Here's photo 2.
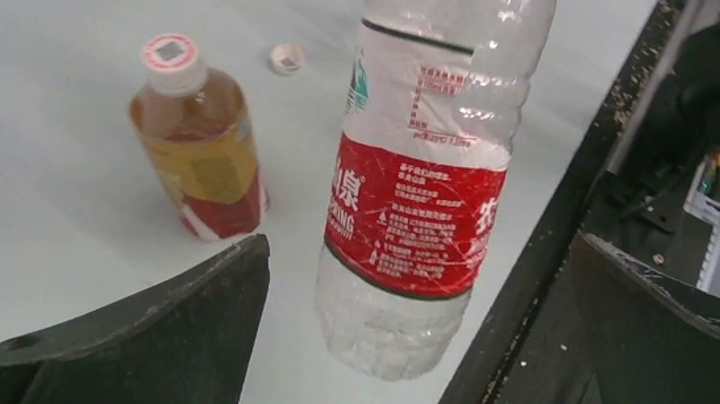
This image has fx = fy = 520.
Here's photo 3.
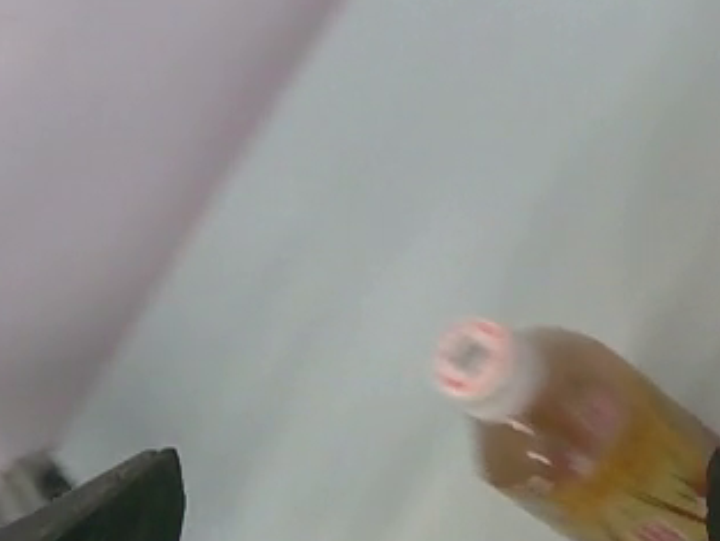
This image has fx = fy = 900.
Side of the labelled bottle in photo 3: right.
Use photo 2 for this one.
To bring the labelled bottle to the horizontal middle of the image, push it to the right.
